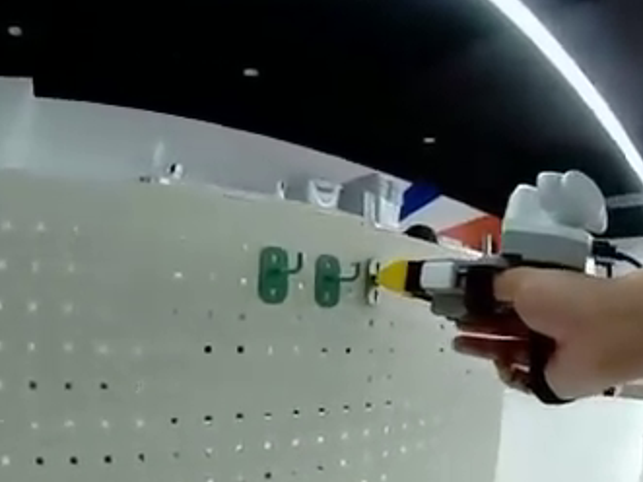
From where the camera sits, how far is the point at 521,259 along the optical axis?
254 mm

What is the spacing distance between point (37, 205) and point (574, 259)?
14.11 inches

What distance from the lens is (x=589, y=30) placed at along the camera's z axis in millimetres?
1990

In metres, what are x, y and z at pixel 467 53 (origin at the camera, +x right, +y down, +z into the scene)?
(0.918, -1.302, 2.433)

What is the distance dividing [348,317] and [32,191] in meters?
0.277

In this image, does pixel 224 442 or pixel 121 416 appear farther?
pixel 224 442

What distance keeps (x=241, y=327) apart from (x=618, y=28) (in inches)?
114.71

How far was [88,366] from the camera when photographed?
0.233 m

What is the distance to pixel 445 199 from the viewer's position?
4.512 m

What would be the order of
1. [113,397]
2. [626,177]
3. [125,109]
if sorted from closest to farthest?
[113,397]
[125,109]
[626,177]

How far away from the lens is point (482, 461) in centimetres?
44.6

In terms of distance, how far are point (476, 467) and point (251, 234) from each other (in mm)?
403

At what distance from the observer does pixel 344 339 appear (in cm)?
35.0

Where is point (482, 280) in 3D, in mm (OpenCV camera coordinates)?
(110, 24, 266)

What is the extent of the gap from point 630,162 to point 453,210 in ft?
6.999

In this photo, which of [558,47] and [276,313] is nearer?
[276,313]

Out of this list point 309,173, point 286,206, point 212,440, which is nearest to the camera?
point 212,440

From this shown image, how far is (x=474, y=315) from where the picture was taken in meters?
0.289

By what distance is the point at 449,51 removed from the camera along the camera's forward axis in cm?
243.3

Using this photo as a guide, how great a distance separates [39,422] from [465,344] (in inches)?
12.70

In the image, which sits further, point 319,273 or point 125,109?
point 125,109

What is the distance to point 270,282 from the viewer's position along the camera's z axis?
0.319 m

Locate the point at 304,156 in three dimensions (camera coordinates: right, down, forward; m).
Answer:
(-0.149, -0.708, 3.379)
